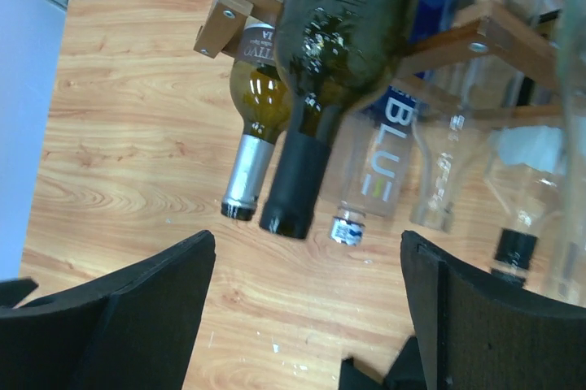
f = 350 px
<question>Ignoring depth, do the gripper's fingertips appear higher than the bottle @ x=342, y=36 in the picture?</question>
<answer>No</answer>
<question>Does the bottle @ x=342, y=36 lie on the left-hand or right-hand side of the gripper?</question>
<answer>Right</answer>
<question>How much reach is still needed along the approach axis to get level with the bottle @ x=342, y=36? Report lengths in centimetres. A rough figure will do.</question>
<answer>10 cm</answer>
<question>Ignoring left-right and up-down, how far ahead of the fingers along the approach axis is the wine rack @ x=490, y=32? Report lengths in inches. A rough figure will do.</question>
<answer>3 in</answer>
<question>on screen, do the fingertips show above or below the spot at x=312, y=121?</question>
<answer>Below</answer>
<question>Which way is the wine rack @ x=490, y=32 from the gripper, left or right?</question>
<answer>Right</answer>
